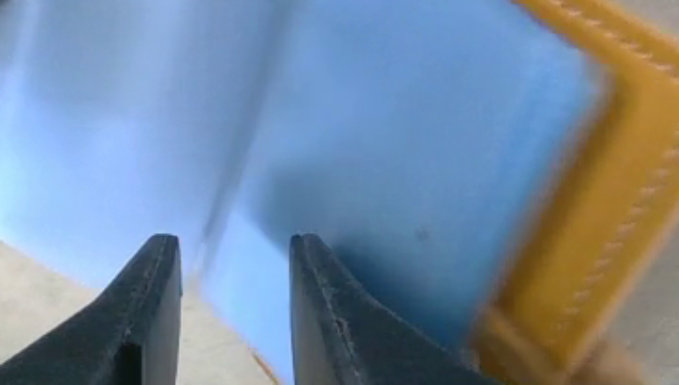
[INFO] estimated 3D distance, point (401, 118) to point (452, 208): 1.7 centimetres.
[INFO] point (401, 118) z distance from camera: 13.4 centimetres.
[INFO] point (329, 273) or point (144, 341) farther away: Point (329, 273).
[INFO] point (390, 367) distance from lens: 8.7 centimetres.
